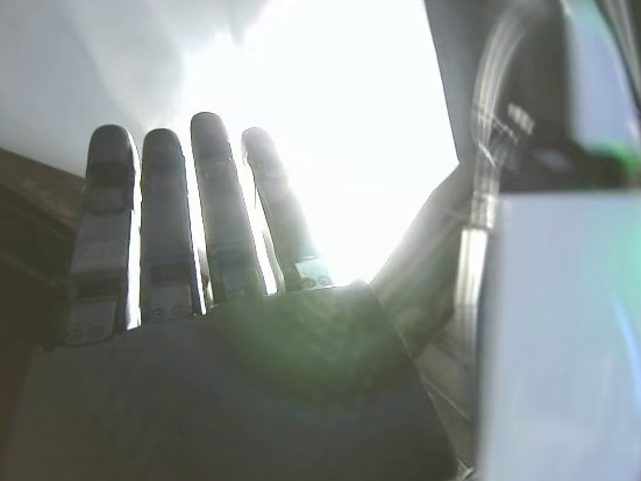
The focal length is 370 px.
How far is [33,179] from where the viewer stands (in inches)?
16.60

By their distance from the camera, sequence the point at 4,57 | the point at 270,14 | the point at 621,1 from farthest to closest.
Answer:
1. the point at 621,1
2. the point at 270,14
3. the point at 4,57

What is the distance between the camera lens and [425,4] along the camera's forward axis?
792 mm

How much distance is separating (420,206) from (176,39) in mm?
885

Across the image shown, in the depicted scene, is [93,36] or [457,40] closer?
[93,36]

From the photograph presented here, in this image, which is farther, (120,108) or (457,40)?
(457,40)

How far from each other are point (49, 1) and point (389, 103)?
0.654m

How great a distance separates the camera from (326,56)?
64.8 cm

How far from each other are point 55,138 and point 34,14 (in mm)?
126

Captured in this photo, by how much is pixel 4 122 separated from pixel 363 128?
0.628 meters

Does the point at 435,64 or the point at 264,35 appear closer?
the point at 264,35

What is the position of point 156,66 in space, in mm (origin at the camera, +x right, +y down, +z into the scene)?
(-208, -220, 454)

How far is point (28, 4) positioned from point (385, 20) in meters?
0.601

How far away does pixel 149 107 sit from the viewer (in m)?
0.469

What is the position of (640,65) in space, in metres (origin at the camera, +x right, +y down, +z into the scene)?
(0.796, -0.434, 0.890)

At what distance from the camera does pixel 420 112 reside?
3.113 ft

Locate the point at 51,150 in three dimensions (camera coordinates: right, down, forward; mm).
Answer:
(-314, -105, 412)

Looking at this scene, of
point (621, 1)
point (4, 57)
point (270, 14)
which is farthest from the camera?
point (621, 1)

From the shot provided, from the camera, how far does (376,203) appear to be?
97.8 cm

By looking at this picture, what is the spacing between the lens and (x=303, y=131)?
68.3cm

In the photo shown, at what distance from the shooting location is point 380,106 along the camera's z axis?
2.704 feet

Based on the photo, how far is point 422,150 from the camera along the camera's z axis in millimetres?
1036
